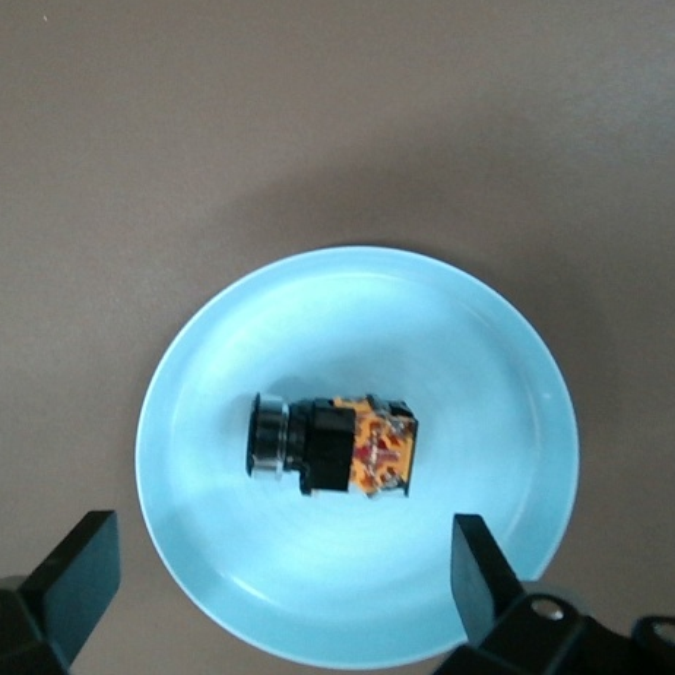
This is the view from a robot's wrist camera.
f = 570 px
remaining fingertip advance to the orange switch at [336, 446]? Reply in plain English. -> In the gripper's forward direction, the gap from the tips to the orange switch at [336, 446] measures 5.9 centimeters.
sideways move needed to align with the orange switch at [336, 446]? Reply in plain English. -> To line the gripper up with the orange switch at [336, 446], it needs to move 1.7 centimeters to the right.
